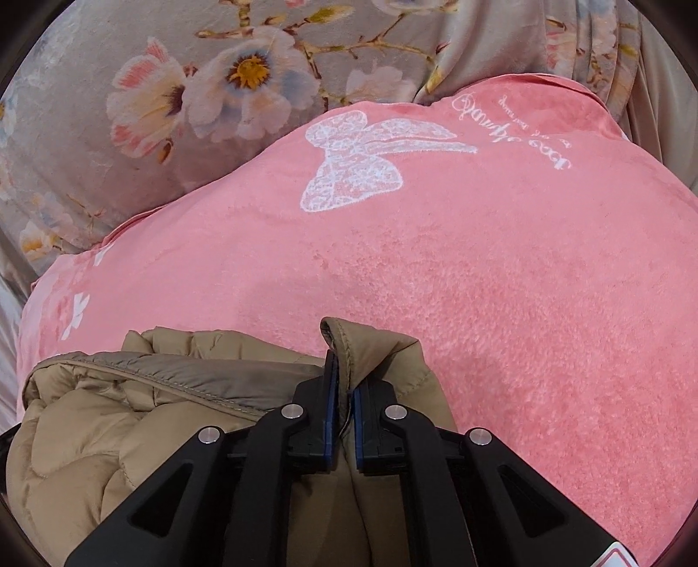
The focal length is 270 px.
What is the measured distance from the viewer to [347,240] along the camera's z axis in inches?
8.10

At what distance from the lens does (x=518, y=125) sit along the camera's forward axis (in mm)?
303

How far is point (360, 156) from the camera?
294mm

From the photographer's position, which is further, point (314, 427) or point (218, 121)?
point (218, 121)

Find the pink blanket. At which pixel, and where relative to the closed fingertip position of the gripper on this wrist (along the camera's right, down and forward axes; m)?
(501, 283), offset (0.089, -0.042, 0.014)

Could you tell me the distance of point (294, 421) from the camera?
2.88 inches

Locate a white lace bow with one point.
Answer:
[362, 162]

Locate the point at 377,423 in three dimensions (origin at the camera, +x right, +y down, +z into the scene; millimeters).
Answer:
(8, 41, 78)

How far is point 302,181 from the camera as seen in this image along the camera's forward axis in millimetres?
292

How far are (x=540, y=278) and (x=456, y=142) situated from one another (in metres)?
0.237

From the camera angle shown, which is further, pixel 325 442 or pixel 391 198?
pixel 391 198

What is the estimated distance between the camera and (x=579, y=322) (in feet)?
0.364

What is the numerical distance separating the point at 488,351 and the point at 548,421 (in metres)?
0.049

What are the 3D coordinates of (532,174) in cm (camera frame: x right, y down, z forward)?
(17.9, -11.7, 20.4)

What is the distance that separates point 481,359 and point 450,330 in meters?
0.024

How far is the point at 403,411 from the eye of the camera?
3.06 inches

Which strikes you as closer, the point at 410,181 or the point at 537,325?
the point at 537,325

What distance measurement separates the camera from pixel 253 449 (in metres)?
0.061

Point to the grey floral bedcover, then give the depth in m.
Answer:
[196,87], 0.273 m

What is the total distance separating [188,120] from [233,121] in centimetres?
7.9
